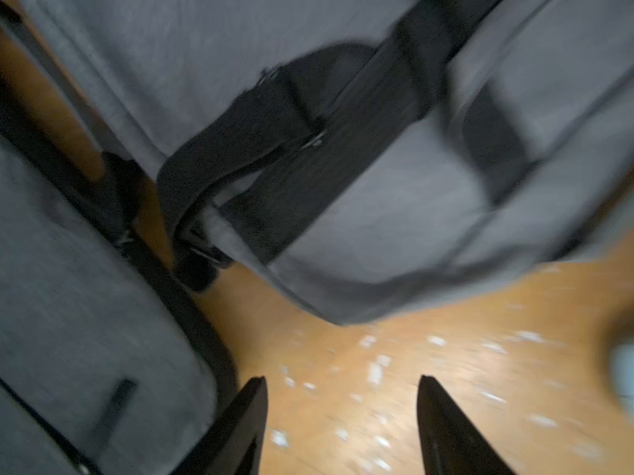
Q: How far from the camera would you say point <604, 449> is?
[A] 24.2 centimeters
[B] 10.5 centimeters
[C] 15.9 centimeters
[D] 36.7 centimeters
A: C
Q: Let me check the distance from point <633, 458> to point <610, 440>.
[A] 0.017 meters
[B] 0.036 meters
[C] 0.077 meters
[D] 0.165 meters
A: A
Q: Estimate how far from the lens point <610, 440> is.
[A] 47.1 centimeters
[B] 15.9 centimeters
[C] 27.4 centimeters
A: B
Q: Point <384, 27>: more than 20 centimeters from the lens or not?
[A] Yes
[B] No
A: B
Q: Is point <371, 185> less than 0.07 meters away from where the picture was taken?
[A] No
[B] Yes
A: A
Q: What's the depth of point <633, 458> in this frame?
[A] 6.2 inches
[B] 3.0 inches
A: A
